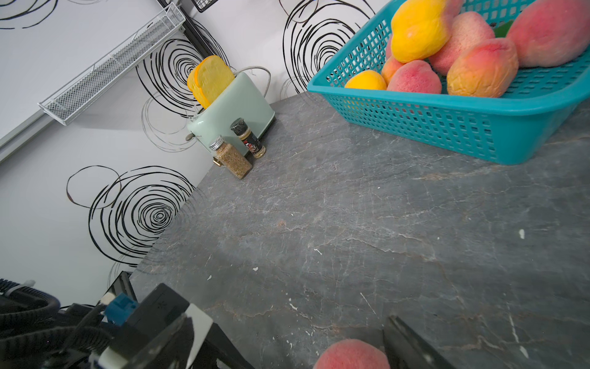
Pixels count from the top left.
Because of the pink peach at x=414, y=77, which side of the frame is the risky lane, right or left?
right
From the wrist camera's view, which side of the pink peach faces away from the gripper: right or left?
right
